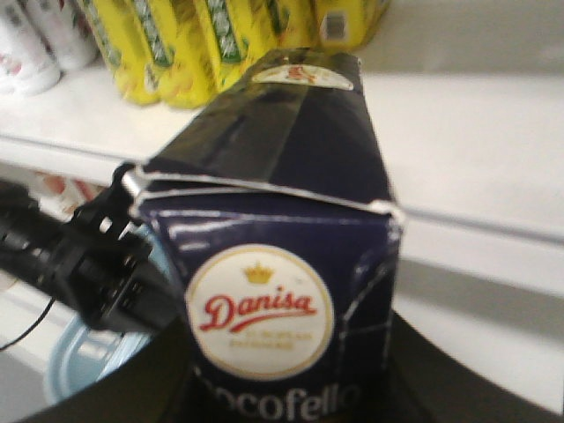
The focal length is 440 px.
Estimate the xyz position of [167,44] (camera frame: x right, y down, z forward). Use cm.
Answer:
(-10.6, -14.4, 40.8)

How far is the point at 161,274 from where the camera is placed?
325mm

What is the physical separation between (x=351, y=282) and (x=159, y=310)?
0.282 metres

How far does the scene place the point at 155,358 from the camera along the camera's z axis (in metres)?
0.077

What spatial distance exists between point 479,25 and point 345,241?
19.09 inches

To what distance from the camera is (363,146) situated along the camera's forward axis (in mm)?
86

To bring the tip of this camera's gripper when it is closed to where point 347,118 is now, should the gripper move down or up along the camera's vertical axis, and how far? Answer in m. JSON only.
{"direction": "up", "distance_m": 0.048}

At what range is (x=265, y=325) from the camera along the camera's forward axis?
68mm

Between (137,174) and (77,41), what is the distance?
359 mm

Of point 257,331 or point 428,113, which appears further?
point 428,113

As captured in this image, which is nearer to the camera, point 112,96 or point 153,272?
point 153,272

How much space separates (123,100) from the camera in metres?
0.511

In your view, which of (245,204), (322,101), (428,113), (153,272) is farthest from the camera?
(428,113)

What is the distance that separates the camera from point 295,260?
6.4cm

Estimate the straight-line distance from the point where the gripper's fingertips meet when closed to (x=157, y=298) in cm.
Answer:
22.6

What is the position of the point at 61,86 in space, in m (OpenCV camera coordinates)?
(-0.298, -0.151, 0.595)

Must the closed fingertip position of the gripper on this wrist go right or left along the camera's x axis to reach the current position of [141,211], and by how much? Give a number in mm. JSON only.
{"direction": "left", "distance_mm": 22}

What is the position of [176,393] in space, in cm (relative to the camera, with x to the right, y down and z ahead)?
(-1.6, 2.9, 6.6)

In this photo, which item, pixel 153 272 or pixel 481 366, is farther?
pixel 481 366

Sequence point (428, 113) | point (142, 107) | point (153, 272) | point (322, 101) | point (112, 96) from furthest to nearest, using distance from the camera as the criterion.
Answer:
point (112, 96) → point (142, 107) → point (428, 113) → point (153, 272) → point (322, 101)

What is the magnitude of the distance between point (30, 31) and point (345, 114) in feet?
2.006

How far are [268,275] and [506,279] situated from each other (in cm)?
25.0

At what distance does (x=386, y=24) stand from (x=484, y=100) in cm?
21.0

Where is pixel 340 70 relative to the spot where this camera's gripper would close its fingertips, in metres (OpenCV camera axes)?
(0.019, -0.070, 0.018)

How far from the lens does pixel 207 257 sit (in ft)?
0.212

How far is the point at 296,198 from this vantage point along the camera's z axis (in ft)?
0.218

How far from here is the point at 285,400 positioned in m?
0.073
